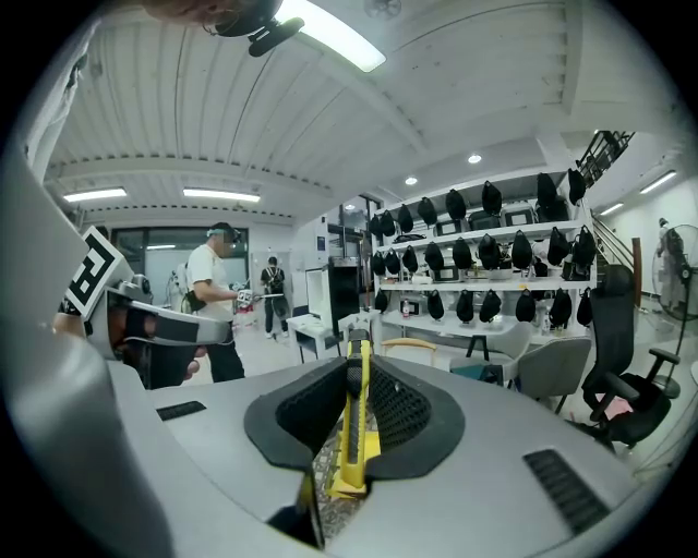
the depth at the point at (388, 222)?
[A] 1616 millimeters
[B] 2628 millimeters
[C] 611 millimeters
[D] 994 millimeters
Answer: [A]
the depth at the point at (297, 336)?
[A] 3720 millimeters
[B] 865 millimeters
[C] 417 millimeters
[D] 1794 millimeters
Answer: [D]
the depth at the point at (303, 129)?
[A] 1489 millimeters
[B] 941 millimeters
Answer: [A]
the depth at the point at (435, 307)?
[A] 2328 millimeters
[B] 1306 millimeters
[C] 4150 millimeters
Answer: [B]
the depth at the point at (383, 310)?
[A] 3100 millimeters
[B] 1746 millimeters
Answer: [B]
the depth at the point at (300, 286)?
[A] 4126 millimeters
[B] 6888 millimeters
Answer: [A]
